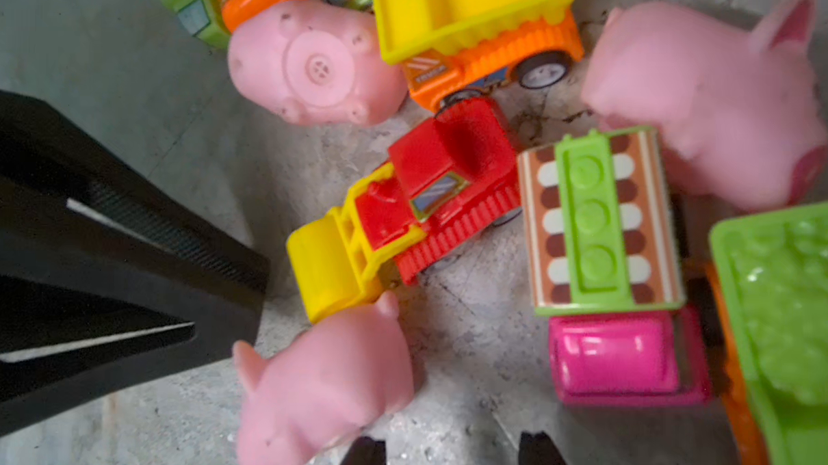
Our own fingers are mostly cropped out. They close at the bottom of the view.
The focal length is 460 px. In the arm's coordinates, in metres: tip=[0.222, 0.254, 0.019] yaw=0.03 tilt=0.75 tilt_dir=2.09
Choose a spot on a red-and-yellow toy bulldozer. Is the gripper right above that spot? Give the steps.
Red-and-yellow toy bulldozer: at (442, 178)
Where the gripper would land: (473, 433)
Error right in the picture ~ 0.004 m
Error up in the picture ~ 0.053 m
Picture right, in the arm's axes = (cos(yaw), sin(yaw)) = (cos(0.03), sin(0.03)) = (1.000, 0.030)
Picture up, in the arm's axes = (-sin(yaw), cos(yaw)) = (-0.030, 1.000)
Move = error right * picture right + error up * picture up = 0.004 * (1.000, 0.030) + 0.053 * (-0.030, 1.000) = (0.002, 0.053) m
New position = tip + move = (0.222, 0.254) + (0.002, 0.053) = (0.224, 0.307) m
Distance to move = sqrt(0.002**2 + 0.053**2) = 0.053 m
Lined up (within 0.02 m)? 0.053 >= 0.02, so no
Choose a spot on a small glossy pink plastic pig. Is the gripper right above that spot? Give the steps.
Small glossy pink plastic pig: at (320, 386)
Where the gripper would land: (473, 433)
Error right in the picture ~ -0.028 m
Error up in the picture ~ 0.012 m
Picture right, in the arm's axes = (cos(yaw), sin(yaw)) = (cos(0.03), sin(0.03)) = (1.000, 0.030)
Picture up, in the arm's axes = (-sin(yaw), cos(yaw)) = (-0.030, 1.000)
Move = error right * picture right + error up * picture up = -0.028 * (1.000, 0.030) + 0.012 * (-0.030, 1.000) = (-0.028, 0.011) m
New position = tip + move = (0.222, 0.254) + (-0.028, 0.011) = (0.194, 0.265) m
Distance to move = sqrt((-0.028)**2 + 0.011**2) = 0.030 m
Lined up (within 0.02 m)? 0.030 >= 0.02, so no
